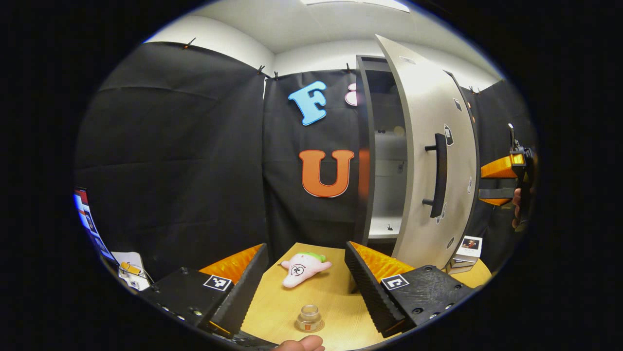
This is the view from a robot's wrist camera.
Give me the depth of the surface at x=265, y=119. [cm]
About 88.3cm from the camera.

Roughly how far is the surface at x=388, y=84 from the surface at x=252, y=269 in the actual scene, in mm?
Close to 635mm.

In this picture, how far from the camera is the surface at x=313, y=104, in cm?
About 81.3cm.

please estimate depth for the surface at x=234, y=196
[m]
Roughly 0.765m from the viewpoint.

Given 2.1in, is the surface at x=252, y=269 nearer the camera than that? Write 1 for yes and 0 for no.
0

